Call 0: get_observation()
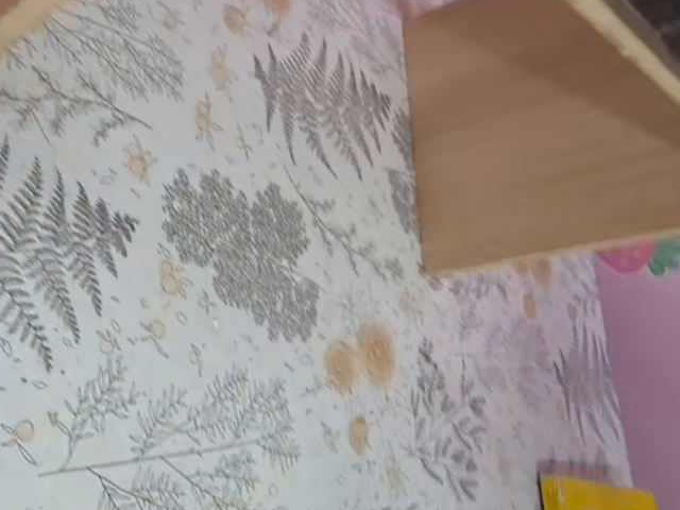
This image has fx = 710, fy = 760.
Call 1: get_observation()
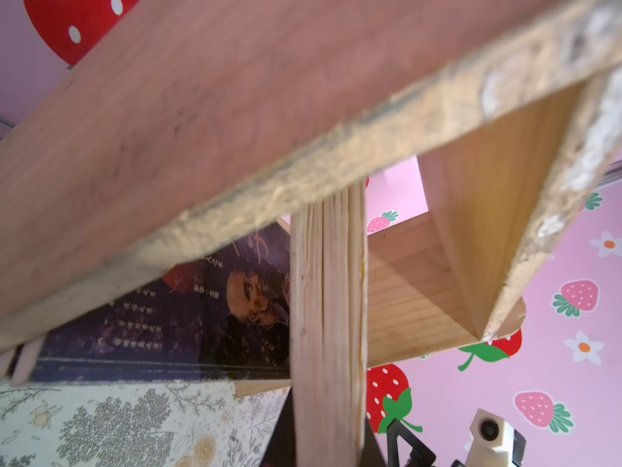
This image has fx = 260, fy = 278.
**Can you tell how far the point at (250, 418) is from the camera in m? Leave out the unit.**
0.484

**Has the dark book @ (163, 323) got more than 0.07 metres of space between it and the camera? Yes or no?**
yes

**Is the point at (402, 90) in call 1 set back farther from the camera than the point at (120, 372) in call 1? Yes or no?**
no

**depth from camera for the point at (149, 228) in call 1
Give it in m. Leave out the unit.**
0.061

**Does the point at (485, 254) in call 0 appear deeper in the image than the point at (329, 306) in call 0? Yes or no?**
yes

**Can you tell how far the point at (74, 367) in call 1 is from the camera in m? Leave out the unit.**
0.107

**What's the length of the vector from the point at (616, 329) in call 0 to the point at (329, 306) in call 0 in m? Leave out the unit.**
0.494

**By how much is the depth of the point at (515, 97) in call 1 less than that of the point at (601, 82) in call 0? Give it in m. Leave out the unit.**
0.477

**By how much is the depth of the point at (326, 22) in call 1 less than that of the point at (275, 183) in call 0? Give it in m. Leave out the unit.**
0.396

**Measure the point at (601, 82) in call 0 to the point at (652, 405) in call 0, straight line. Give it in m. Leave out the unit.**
0.428

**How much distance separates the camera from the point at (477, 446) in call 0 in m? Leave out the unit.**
0.586

